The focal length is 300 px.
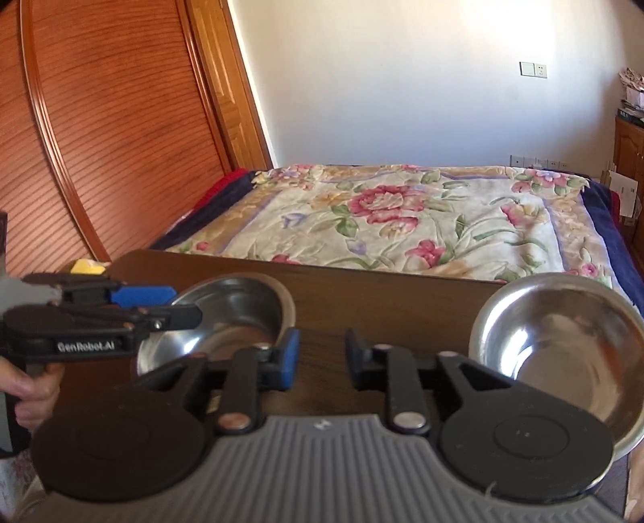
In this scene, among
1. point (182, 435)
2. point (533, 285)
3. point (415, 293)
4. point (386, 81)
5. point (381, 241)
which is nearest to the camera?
point (182, 435)

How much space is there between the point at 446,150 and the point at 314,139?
94.0 centimetres

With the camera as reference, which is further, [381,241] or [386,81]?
[386,81]

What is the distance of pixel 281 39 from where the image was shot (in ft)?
5.323

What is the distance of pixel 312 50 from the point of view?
160.4cm

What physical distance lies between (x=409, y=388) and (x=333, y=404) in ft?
0.391

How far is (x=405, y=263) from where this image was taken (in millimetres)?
711

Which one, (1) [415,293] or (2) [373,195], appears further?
(2) [373,195]

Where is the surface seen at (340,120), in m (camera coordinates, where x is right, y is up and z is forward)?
(0.113, 0.984, 1.858)

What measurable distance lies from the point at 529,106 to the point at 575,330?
179.9cm

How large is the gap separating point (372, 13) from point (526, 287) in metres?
1.921

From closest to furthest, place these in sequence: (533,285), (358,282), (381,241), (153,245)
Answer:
(533,285) → (358,282) → (381,241) → (153,245)

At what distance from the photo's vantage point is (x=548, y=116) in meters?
1.210

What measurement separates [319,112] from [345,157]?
1.223ft

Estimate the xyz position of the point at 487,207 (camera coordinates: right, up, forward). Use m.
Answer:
(0.508, 0.178, 0.819)

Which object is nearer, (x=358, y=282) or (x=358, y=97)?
(x=358, y=282)

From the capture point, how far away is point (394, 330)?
0.208m

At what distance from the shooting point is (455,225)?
78.7cm

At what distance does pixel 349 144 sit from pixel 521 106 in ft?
3.914

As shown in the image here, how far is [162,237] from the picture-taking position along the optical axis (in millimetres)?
960

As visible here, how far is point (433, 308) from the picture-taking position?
216 mm

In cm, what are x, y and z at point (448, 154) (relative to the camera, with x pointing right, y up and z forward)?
(79.0, 69.8, 168.1)

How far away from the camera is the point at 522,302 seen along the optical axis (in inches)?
6.11
